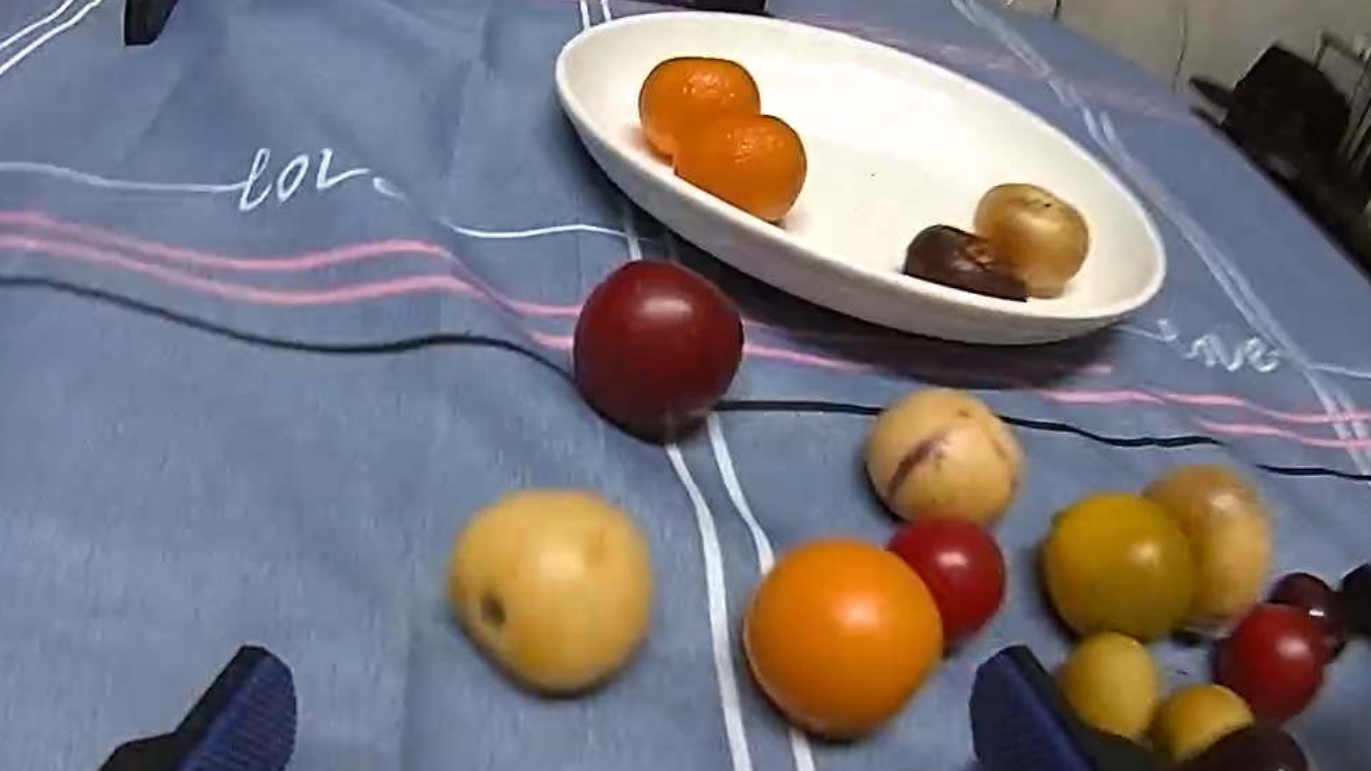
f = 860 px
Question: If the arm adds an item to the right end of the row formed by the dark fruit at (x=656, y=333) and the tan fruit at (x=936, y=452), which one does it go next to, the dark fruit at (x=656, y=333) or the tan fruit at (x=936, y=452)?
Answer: The tan fruit.

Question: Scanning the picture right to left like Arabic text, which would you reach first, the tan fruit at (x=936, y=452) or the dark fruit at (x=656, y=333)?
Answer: The tan fruit.

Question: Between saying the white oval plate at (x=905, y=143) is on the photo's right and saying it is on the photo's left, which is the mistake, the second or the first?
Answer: The second.

